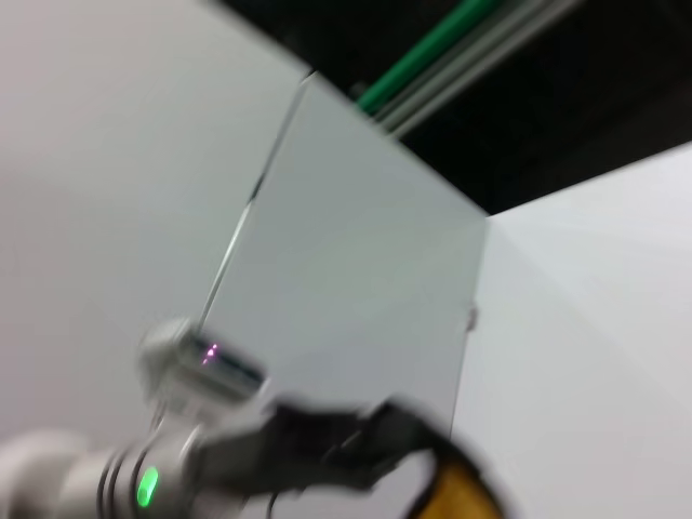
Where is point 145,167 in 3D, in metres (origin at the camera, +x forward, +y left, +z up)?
(0.778, 0.246, 0.111)

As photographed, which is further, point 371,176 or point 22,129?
point 371,176

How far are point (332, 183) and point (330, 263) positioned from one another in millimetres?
130

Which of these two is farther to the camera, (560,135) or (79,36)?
(560,135)

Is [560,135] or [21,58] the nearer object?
[21,58]

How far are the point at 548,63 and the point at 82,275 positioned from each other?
1.95 metres

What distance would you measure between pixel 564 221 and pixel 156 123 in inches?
24.19

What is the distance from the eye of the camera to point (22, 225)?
67.5cm

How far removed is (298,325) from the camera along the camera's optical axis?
84.0 centimetres

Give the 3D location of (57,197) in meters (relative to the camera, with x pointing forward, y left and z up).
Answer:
(0.705, 0.315, 0.068)

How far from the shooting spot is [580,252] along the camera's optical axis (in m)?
0.95

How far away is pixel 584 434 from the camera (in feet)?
2.50

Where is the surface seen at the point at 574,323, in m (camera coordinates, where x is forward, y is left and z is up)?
(0.875, -0.294, -0.083)

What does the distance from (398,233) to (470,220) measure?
0.19 m

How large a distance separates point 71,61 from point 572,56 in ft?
5.97

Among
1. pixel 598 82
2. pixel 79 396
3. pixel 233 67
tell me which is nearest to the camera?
pixel 79 396

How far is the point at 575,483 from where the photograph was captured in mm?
729

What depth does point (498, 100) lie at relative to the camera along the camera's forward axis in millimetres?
2433

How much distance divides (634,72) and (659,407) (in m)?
1.66

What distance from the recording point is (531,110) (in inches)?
93.62

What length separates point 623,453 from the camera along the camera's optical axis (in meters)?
0.71

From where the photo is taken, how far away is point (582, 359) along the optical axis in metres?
0.83

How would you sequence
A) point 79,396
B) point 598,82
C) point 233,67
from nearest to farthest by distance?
point 79,396 < point 233,67 < point 598,82
